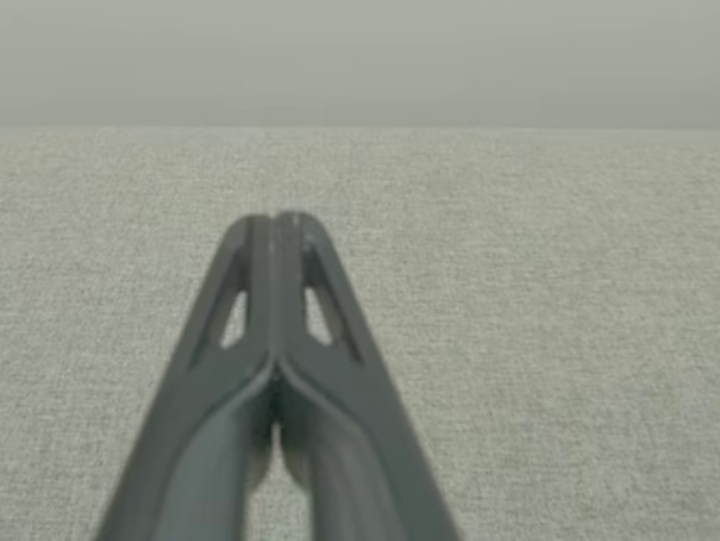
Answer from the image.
The distance between the lens and the spot at pixel (19, 87) is 71 centimetres.
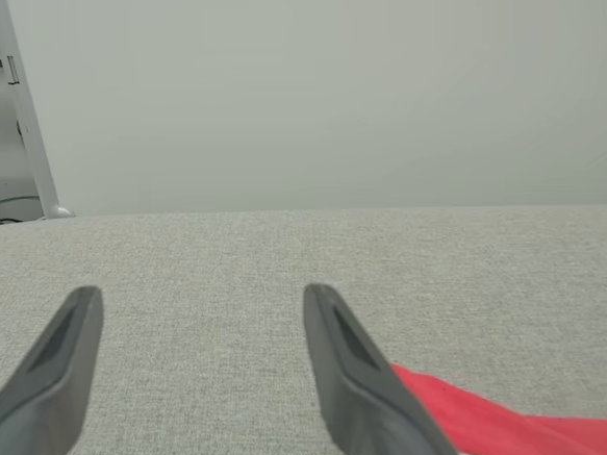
The distance between the lens and the pale wall at pixel (401, 45) is 60 centimetres.
